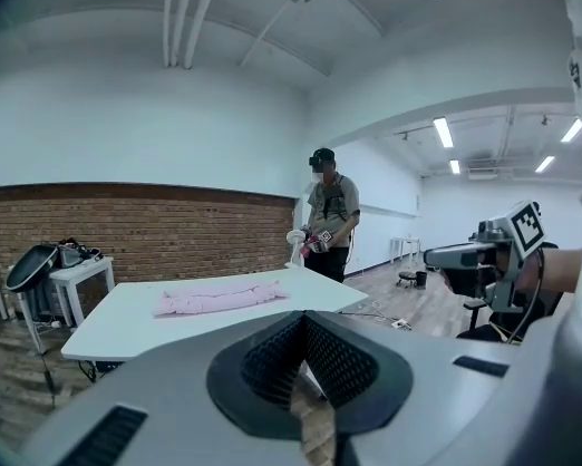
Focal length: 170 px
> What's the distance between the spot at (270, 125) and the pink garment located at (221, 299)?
around 6.7 feet
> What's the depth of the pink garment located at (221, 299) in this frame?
around 2.1 feet
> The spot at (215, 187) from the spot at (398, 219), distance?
around 16.0 feet
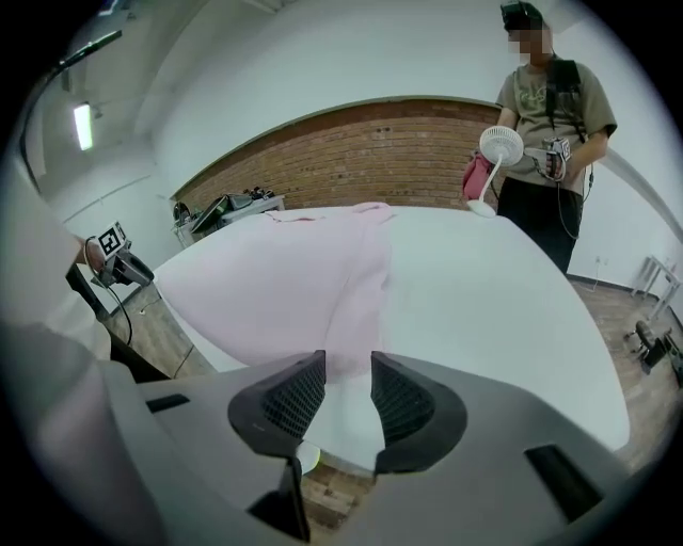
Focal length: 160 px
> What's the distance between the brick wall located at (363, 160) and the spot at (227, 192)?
around 6.5 feet
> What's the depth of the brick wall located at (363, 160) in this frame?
around 4.0 feet
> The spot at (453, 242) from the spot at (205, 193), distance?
around 11.0 feet
